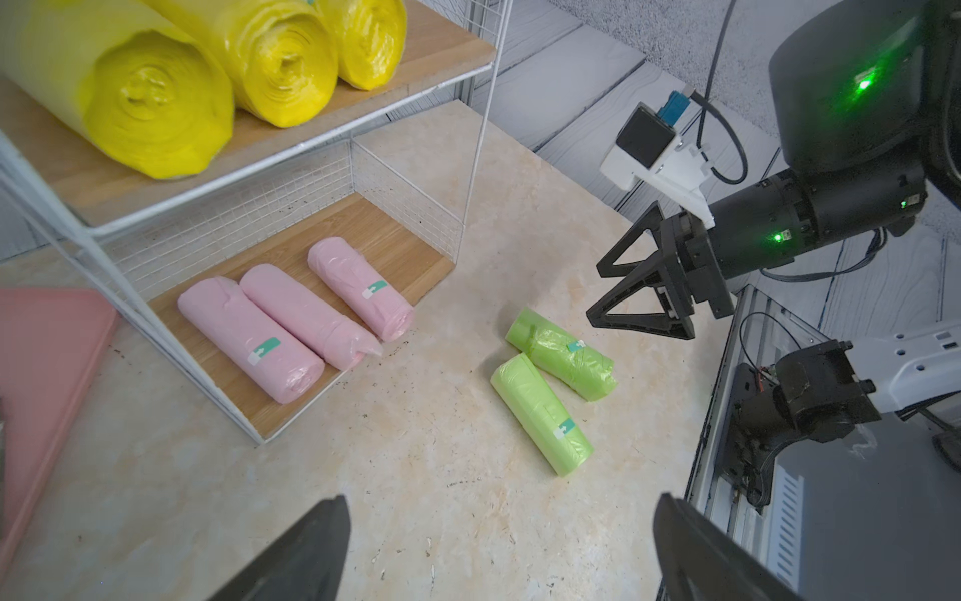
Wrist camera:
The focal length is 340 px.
Held up as a printed transparency and seen from its reverse side, which side of the floor yellow roll at (368, 23) would the green roll at (518, 382) be on, right or left?
Answer:
left
Going sideways from the right border of the picture to the floor yellow roll at (368, 23), would the path cross the green roll at (518, 382)'s horizontal position?
Answer:
yes
To touch the floor yellow roll at (368, 23), would the camera have to travel farther than the green roll at (518, 382) is from it?
Answer:
no
Which side of the photo, bottom or top, should a crop start from so that the green roll at (518, 382) disappears before the floor yellow roll at (368, 23)?
Answer:
bottom
